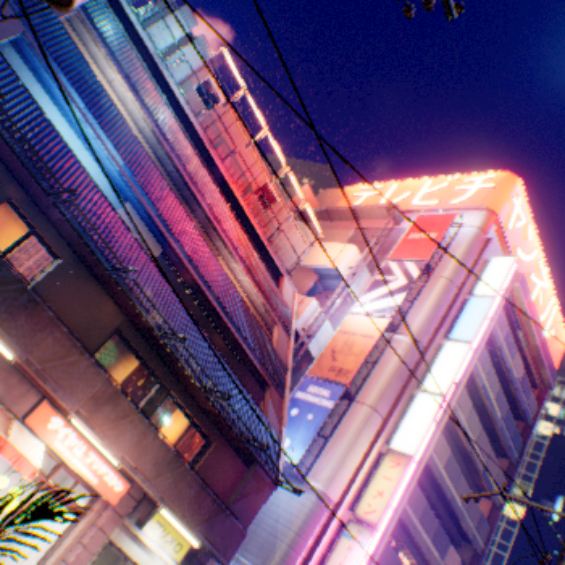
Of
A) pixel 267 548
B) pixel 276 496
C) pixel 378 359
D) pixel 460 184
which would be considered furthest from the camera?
pixel 460 184

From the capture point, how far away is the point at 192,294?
19.5 m

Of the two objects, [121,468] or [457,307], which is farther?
[457,307]

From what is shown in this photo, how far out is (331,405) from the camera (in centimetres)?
2447

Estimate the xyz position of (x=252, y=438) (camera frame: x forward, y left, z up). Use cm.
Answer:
(1747, 104, -514)

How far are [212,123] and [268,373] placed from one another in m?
12.2

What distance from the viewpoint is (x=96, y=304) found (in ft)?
49.1

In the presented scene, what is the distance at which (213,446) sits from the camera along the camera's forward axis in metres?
18.5

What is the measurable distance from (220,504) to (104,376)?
20.6 ft

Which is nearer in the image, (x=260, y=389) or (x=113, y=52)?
(x=113, y=52)

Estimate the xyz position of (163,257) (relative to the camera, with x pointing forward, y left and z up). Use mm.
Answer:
(18510, 4348, 935)

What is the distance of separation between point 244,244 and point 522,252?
2109 cm

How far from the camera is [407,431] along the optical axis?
978 inches

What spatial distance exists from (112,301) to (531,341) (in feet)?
100

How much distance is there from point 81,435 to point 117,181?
810cm

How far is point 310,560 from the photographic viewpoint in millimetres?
21326

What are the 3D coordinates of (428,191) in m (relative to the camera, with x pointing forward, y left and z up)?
(36.60, -10.14, 6.47)

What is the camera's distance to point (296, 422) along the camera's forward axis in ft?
81.0

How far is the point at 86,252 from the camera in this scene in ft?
45.8

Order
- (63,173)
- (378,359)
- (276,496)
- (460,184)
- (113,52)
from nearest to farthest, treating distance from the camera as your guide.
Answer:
(63,173) < (113,52) < (276,496) < (378,359) < (460,184)

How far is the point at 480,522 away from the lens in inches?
1275

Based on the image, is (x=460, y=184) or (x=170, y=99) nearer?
(x=170, y=99)

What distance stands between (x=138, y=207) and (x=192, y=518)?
1021cm
